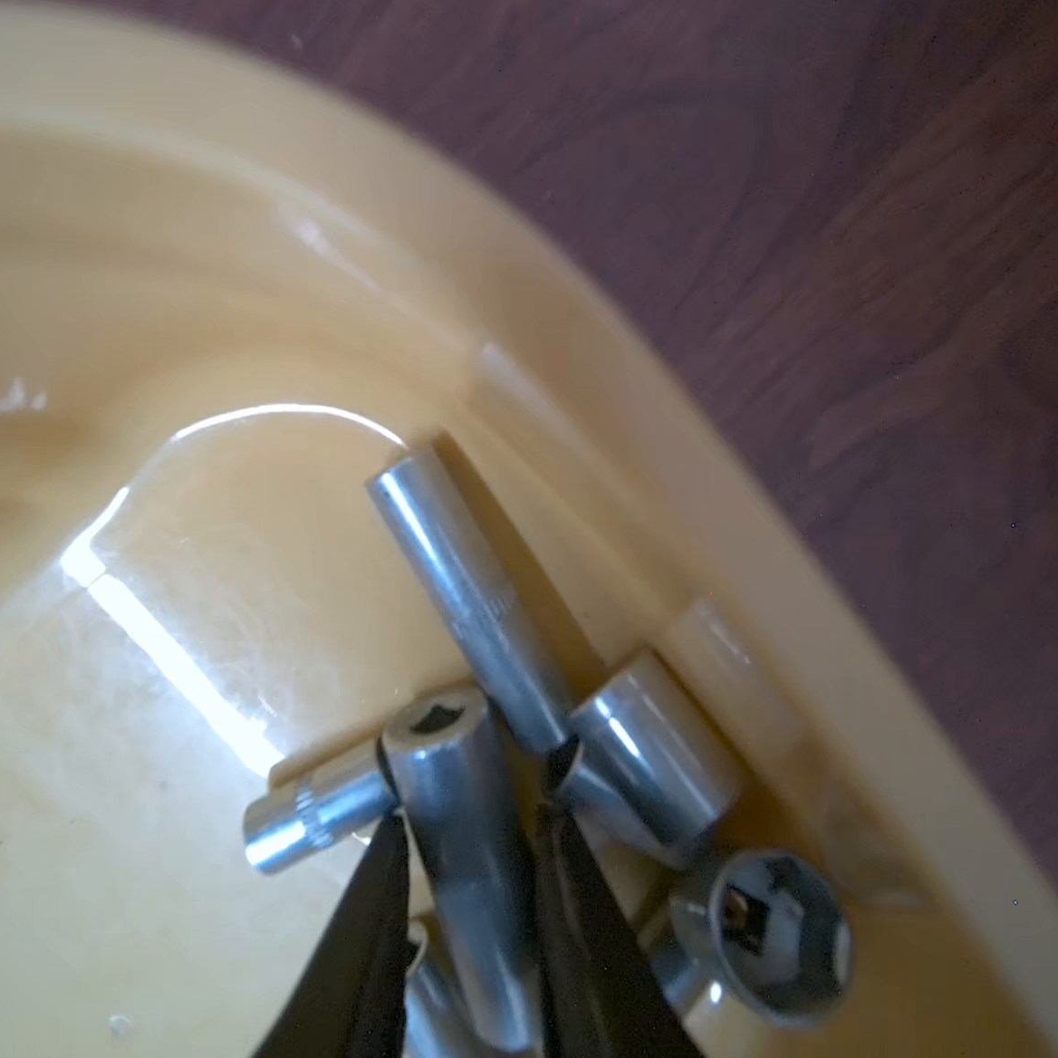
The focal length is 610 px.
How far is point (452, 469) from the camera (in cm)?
9.6
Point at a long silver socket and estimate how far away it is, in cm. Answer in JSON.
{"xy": [417, 497], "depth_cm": 9.0}
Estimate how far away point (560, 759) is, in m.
0.095
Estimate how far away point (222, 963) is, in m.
0.107
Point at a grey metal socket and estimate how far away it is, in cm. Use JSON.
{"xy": [339, 799], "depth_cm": 9.5}
